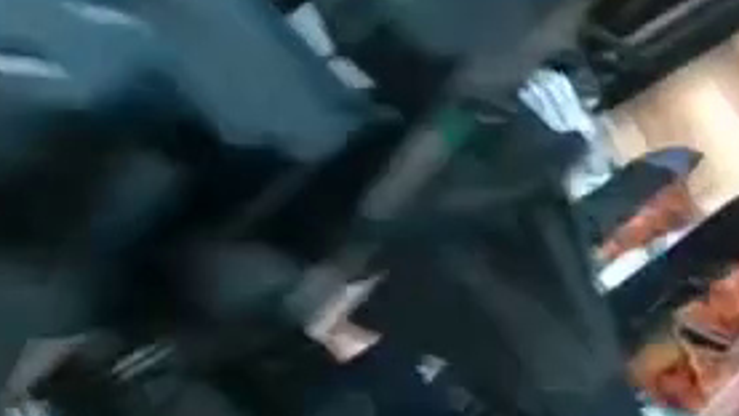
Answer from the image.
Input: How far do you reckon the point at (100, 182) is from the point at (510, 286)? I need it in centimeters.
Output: Somewhere around 6.6 cm.
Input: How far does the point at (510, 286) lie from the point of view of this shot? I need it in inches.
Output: The point at (510, 286) sits about 5.5 in away.
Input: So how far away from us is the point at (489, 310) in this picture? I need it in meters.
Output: Somewhere near 0.136 m.
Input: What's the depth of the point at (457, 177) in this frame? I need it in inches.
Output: That's 5.4 in.
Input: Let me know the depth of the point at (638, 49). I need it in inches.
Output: I'd estimate 20.1 in.
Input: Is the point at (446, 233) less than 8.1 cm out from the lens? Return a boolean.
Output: False
